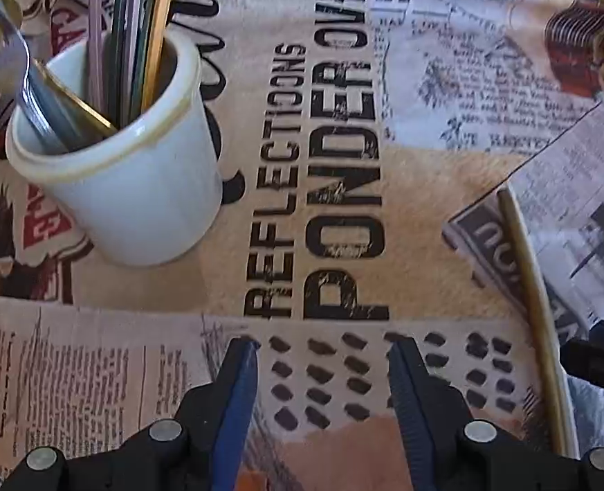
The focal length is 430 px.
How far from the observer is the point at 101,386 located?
0.186 meters

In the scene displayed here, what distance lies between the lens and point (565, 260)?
0.680ft

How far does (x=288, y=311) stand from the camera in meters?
0.202

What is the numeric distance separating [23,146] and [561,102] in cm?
34.3

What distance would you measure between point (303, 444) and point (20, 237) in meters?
0.208

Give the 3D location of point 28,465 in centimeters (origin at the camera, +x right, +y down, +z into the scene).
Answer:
(-5.6, 4.4, 6.4)

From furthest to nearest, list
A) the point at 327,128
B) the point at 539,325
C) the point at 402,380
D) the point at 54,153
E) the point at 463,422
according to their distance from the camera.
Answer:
the point at 327,128
the point at 539,325
the point at 54,153
the point at 402,380
the point at 463,422

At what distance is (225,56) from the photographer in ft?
0.960

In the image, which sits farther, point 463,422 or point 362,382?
point 362,382

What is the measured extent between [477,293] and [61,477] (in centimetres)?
19.5

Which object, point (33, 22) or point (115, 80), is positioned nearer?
point (115, 80)

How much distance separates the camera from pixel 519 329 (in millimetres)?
192

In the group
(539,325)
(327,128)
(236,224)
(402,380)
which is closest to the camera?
(402,380)

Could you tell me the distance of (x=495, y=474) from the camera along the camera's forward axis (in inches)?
2.47

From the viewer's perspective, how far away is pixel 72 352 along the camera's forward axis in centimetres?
19.4

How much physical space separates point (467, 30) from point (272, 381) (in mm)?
312

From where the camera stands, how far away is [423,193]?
0.232 m

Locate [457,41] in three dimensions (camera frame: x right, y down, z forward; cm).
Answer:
(12.4, -16.6, 29.9)

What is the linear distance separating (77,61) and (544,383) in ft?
0.902

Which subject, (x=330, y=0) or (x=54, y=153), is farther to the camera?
(x=330, y=0)

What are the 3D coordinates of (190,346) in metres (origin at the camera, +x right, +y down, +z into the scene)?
(-0.054, 0.048, 0.195)

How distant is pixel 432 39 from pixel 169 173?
0.245 meters

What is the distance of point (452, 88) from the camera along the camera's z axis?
0.269m
